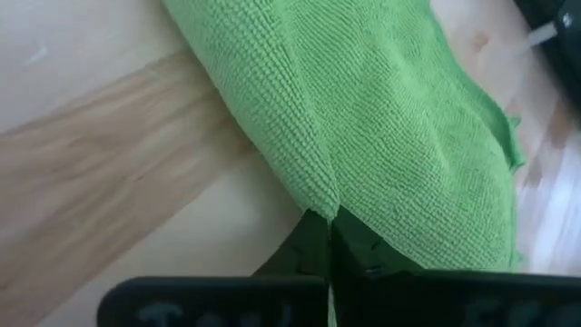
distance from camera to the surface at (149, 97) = 98mm
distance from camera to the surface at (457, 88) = 175mm
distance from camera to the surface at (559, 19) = 238mm
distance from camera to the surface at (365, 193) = 120mm
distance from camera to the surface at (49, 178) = 81mm
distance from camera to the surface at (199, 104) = 106mm
